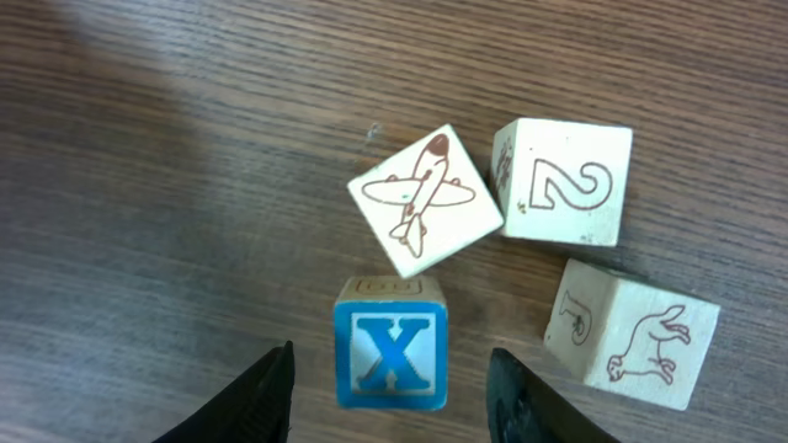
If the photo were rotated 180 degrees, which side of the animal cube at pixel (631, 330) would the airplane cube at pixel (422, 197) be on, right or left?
right
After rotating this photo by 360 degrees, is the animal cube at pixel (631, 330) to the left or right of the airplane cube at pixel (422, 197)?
right
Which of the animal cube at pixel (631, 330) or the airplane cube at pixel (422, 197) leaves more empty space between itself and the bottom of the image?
the airplane cube
